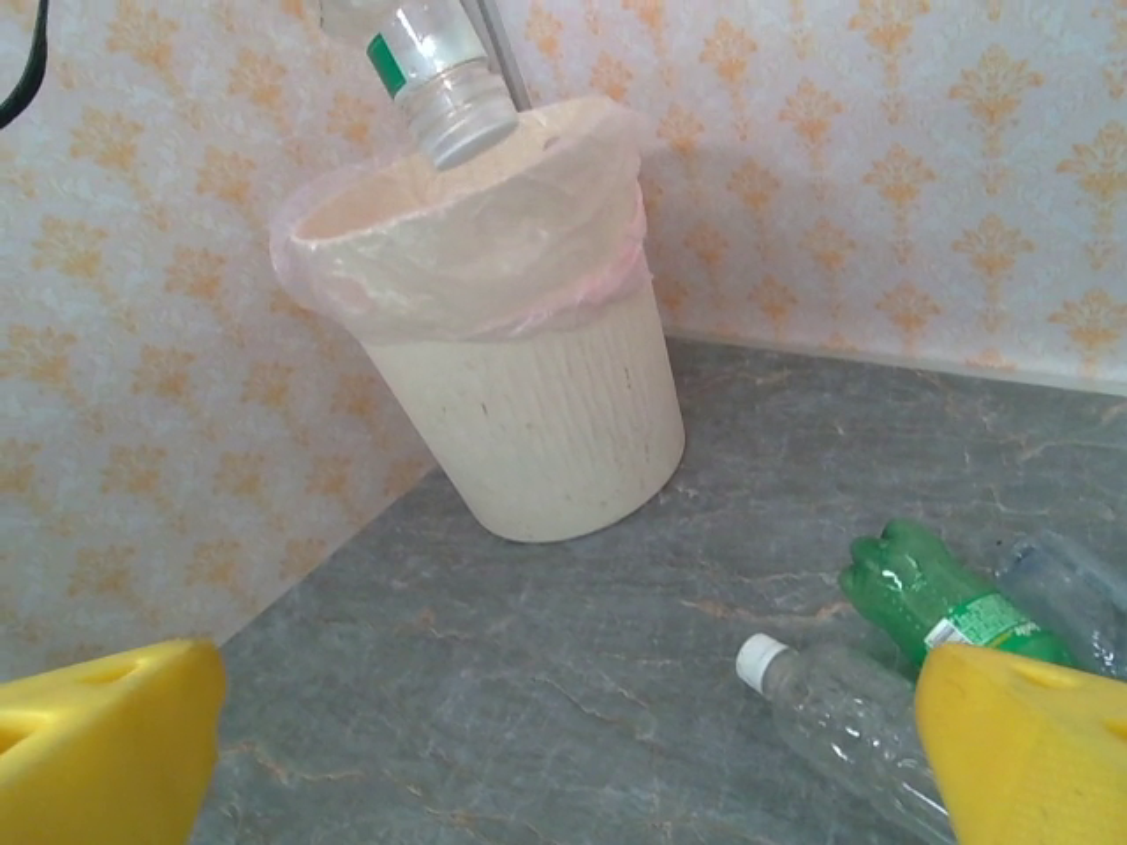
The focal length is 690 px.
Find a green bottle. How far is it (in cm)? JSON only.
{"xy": [906, 581], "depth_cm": 38.0}
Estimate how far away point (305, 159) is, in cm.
67.6
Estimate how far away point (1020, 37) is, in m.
0.467
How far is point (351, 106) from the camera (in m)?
0.698
